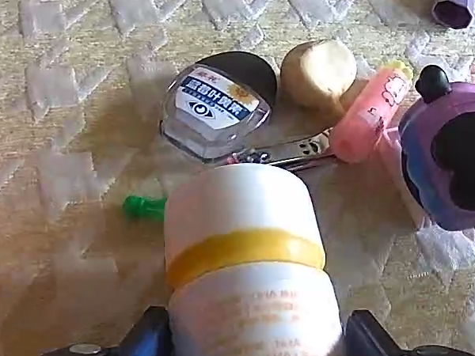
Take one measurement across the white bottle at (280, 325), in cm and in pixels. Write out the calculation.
True size ≈ 3.9 cm
Opposite edges: (171, 329), (340, 324)
Apparent size = √((340 − 171)² + (329 − 324)²) = 169 px
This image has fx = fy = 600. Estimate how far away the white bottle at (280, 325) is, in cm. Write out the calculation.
Depth = focal length × true size / apparent size = 600 × 3.9 / 169 = 13.8 cm
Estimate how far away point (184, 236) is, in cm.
14.5
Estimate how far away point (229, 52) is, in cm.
24.0
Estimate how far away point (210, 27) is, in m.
0.266
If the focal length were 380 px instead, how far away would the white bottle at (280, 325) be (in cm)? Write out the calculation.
Depth = focal length × true size / apparent size = 380 × 3.9 / 169 = 8.8 cm
